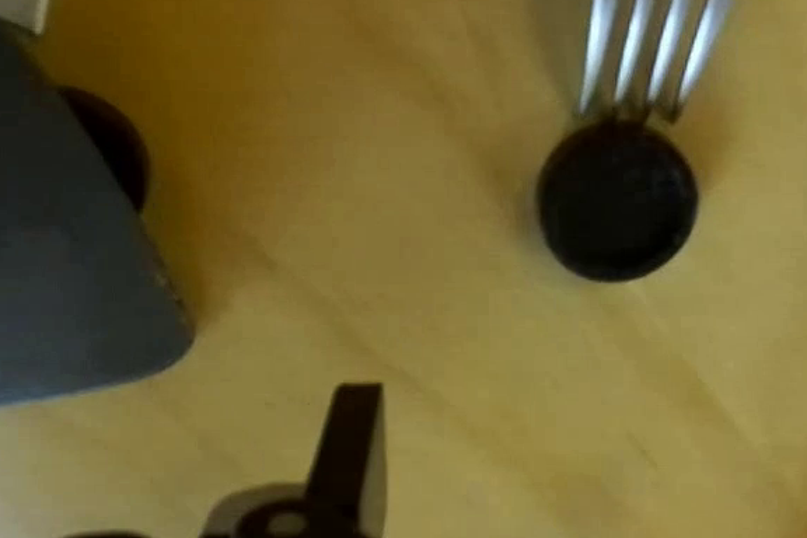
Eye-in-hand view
- How wide is the small round black disc at pixel <618, 185> from the gripper's point of view?
- It measures about 1.2 inches.
